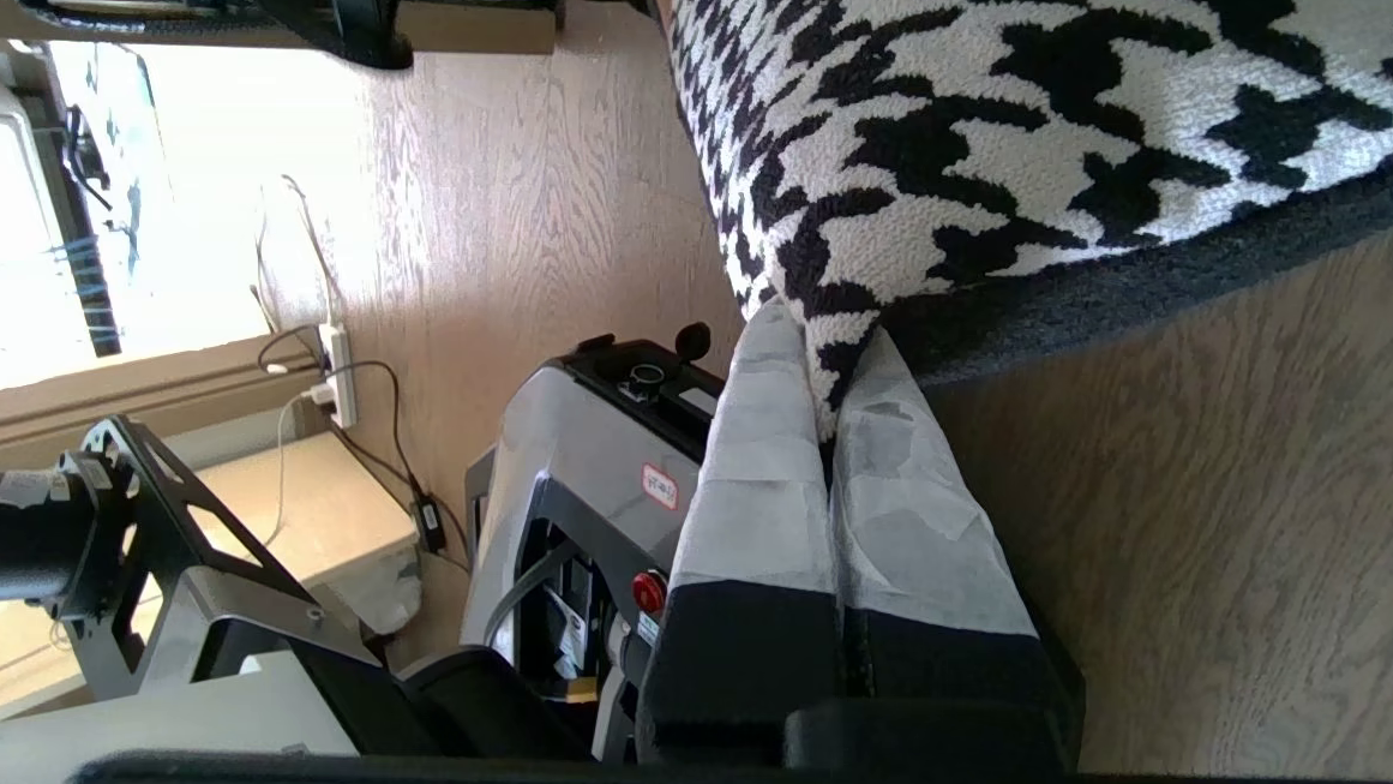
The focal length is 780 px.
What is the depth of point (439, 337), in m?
1.218
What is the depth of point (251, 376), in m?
1.525
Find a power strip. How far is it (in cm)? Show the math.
Position in the image: (334, 337)
Opposite edges: (332, 324), (345, 429)
Size in the image = √((345 - 332)² + (429 - 324)²) = 106 px
True size ≈ 21.8 cm
Depth = focal length · true size / size in the image = 780 · 21.8 / 106 = 160.4 cm
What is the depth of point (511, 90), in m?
0.925
